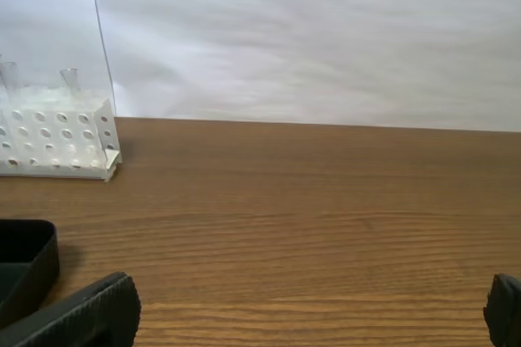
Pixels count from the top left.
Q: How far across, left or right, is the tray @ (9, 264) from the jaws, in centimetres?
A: 26.6 centimetres to the left
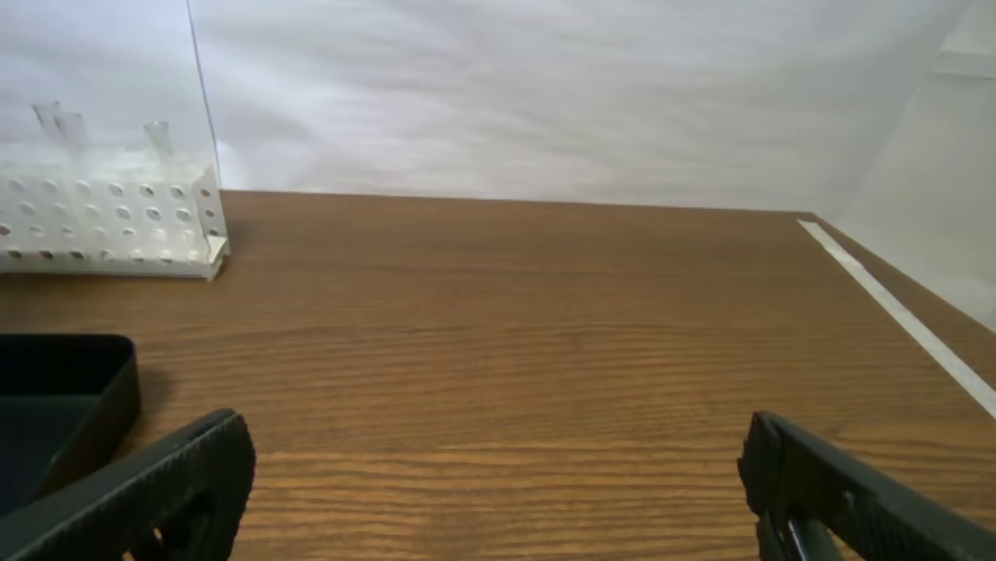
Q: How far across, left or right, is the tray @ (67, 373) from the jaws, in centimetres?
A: 26.3 centimetres to the left
